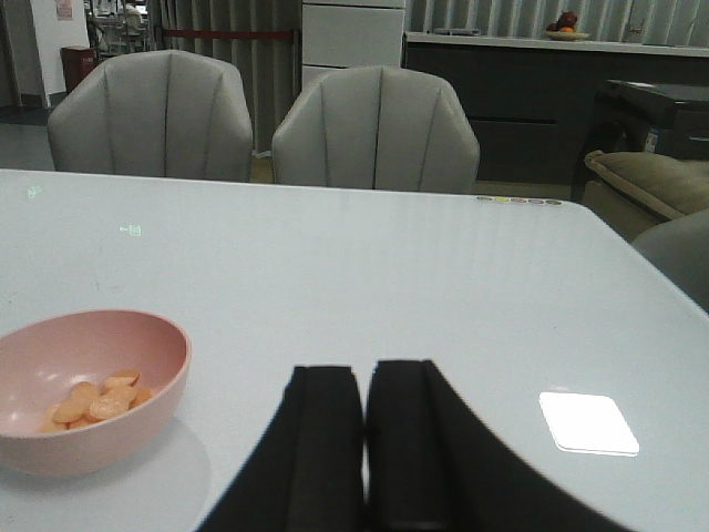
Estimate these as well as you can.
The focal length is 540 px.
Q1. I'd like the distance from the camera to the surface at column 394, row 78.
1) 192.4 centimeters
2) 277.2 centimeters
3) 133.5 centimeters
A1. 3

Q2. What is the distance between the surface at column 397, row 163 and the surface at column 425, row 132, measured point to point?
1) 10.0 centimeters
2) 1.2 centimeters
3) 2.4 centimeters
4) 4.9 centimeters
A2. 1

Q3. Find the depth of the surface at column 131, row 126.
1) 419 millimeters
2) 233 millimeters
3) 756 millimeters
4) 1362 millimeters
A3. 4

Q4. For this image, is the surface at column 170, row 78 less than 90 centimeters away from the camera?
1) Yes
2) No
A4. 2

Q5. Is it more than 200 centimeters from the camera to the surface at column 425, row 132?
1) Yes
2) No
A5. 2

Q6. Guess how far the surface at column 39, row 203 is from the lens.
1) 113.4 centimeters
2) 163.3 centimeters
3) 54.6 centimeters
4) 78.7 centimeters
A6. 4

